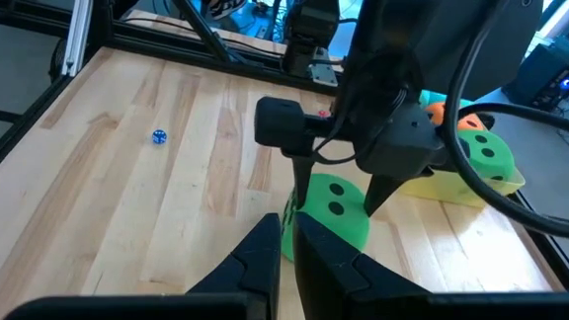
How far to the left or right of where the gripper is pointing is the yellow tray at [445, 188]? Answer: 25.5 cm to the right.
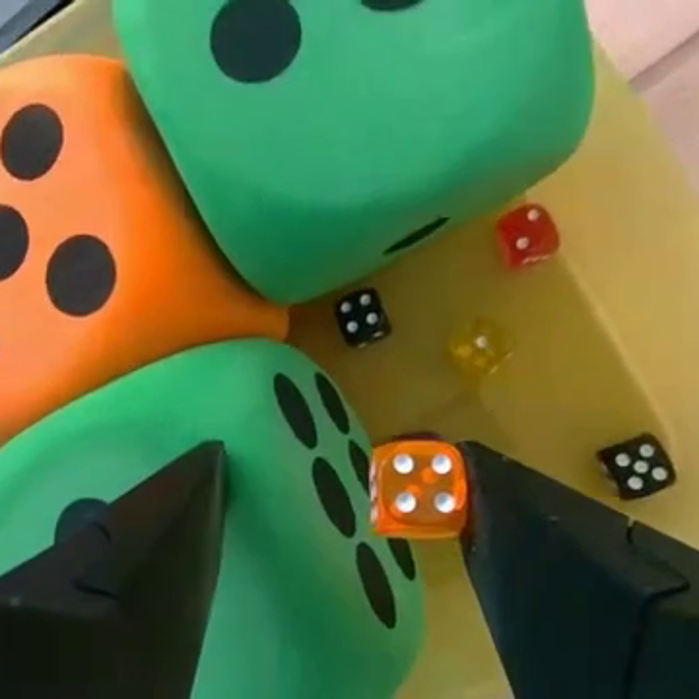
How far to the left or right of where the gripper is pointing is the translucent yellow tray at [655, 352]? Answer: 8.9 cm to the right.
